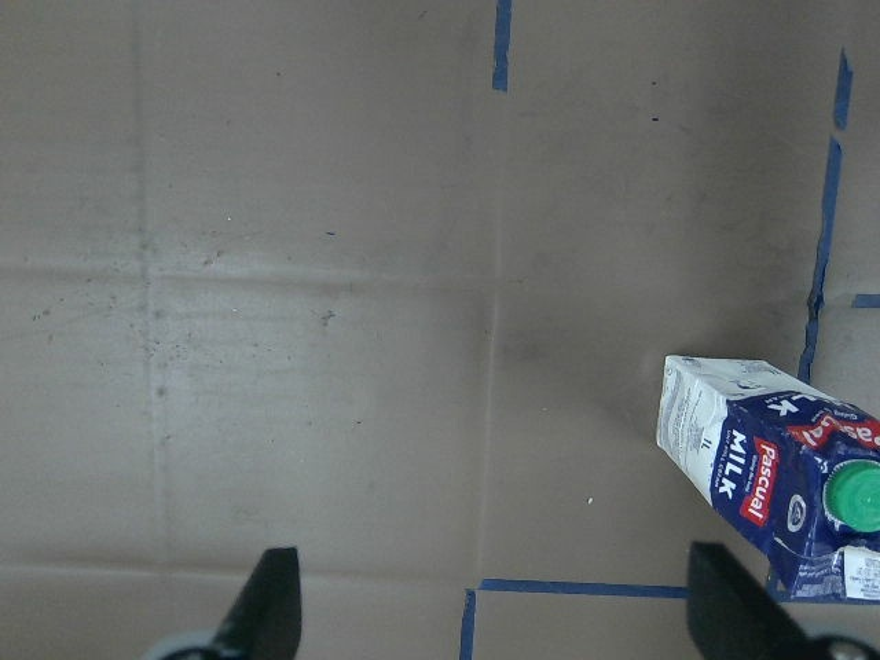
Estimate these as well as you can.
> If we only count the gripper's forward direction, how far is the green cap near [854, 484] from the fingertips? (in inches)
4.9 inches
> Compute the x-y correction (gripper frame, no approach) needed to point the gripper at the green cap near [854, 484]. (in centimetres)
right by 17.1 centimetres, then down by 2.3 centimetres
